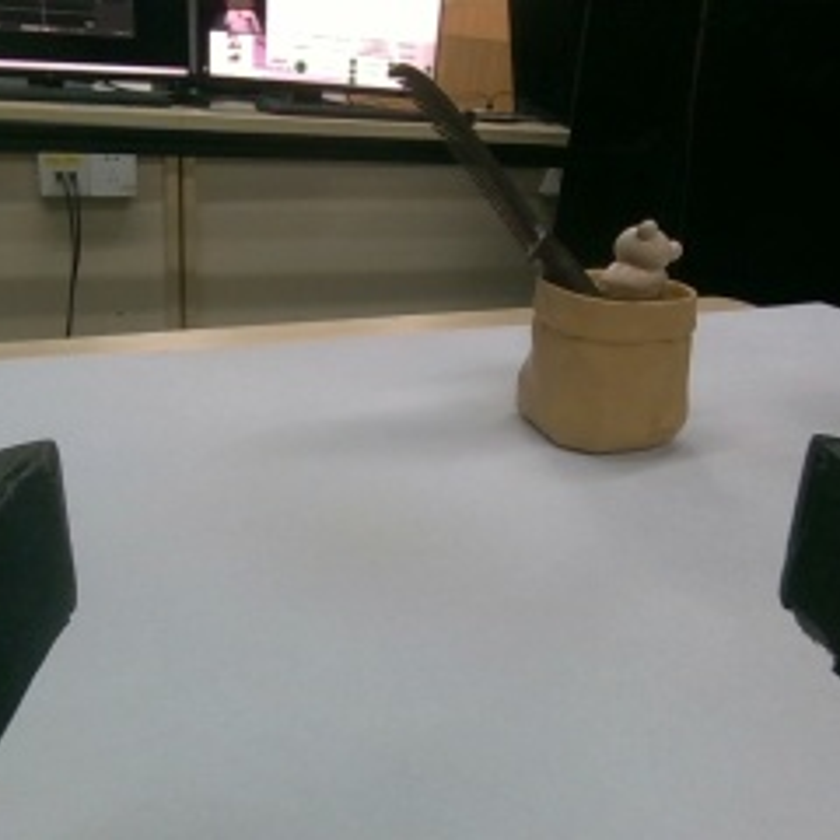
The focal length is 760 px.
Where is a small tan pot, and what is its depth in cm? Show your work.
Location: (603, 376)
Edge pixels: (523, 365), (687, 365)
Size in the image = 687 - 523 = 164 px
Real size ≈ 7.9 cm
Depth = focal length * real size / size in the image = 760 * 7.9 / 164 = 36.6 cm
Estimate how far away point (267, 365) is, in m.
0.454
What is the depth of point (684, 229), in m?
1.371
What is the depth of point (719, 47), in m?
1.256
